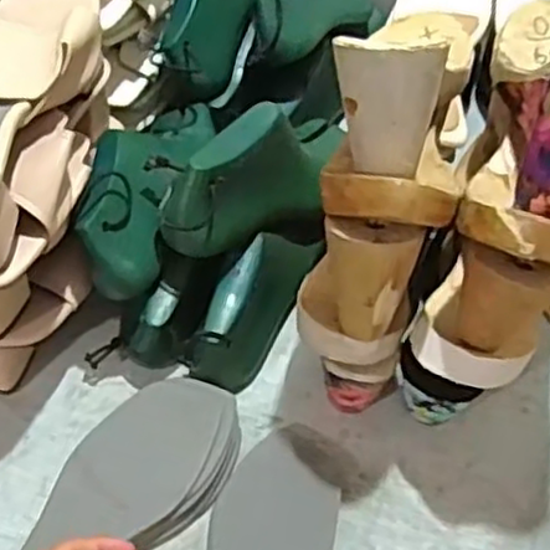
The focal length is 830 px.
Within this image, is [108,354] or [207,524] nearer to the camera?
[207,524]

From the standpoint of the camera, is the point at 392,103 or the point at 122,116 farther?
the point at 122,116

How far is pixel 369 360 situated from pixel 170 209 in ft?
0.584

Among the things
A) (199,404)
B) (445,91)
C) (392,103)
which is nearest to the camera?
(392,103)

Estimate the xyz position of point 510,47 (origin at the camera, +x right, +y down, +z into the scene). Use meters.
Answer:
(0.160, -0.156, 0.580)

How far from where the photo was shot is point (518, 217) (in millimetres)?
463

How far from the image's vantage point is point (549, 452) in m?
0.660

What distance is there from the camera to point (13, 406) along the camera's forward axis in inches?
25.51

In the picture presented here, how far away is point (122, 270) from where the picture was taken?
59.5 cm

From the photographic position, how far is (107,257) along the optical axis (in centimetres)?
58.8

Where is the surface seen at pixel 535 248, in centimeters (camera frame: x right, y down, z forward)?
(14.1, -1.4, 46.4)

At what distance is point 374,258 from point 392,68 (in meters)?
0.117

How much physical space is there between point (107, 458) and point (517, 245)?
32.1 cm

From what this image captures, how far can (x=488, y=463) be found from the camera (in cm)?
65.0

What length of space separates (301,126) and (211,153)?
18.2 centimetres

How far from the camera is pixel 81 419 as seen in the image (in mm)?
655

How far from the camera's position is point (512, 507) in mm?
631

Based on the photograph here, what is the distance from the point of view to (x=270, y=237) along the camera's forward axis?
2.149 ft

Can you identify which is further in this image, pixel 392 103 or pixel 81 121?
pixel 81 121

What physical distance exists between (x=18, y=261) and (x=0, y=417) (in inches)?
7.04

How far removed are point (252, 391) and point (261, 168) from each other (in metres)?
0.182

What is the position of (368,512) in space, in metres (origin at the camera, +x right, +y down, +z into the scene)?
(0.068, 0.175, 0.624)

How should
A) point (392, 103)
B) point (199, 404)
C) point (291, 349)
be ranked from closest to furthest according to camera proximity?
1. point (392, 103)
2. point (199, 404)
3. point (291, 349)
